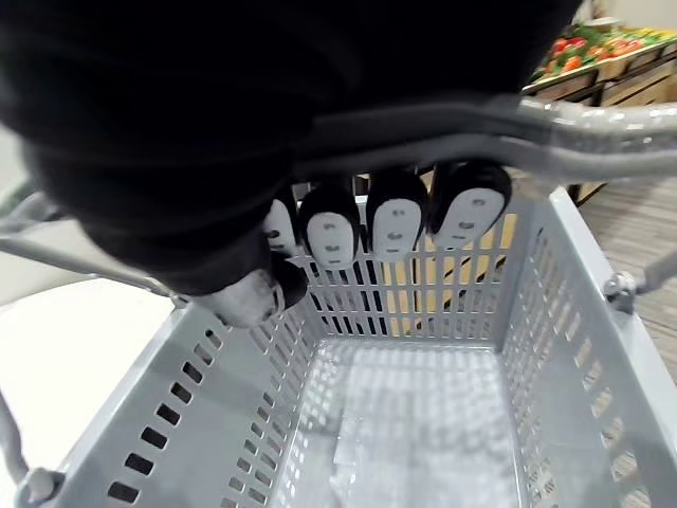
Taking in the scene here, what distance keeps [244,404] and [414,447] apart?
6.21 inches

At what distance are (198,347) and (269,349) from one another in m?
0.094

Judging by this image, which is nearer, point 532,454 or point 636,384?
point 636,384

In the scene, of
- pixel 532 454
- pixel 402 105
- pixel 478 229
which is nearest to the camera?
pixel 402 105

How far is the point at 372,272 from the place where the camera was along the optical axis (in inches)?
12.82

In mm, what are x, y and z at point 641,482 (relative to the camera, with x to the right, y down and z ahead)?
(100, 69, 99)

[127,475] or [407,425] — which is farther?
[407,425]

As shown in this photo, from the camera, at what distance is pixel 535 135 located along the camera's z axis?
6.6 centimetres

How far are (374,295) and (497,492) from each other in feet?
0.622

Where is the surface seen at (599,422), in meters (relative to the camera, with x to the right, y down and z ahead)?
(0.107, 0.062, 0.125)

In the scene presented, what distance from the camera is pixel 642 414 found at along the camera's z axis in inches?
3.91

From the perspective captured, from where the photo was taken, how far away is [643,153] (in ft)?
0.205

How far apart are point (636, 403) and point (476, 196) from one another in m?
0.093

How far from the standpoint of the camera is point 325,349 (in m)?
0.374

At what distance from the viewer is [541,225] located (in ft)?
0.654

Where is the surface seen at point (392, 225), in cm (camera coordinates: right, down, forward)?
(1.8, -1.1, 8.9)

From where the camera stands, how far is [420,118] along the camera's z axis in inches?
2.57

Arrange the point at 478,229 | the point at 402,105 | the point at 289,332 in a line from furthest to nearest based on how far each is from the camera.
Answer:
1. the point at 289,332
2. the point at 478,229
3. the point at 402,105

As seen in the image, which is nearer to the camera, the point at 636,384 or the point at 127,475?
the point at 636,384

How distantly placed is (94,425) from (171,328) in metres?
0.063

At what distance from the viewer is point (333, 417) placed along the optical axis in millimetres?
322

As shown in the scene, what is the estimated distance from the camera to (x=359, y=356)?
36.1cm

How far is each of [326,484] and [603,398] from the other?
0.787 ft
